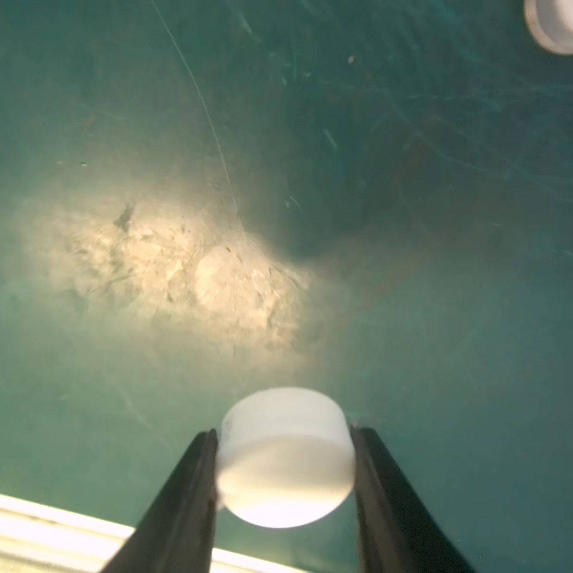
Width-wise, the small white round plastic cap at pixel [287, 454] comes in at 0.034 metres.
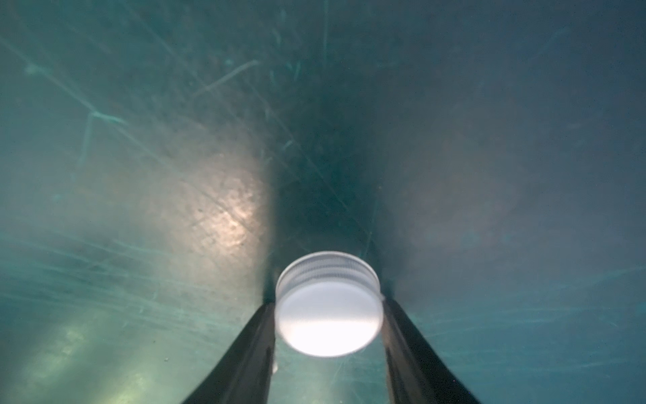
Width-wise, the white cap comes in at 0.036 metres.
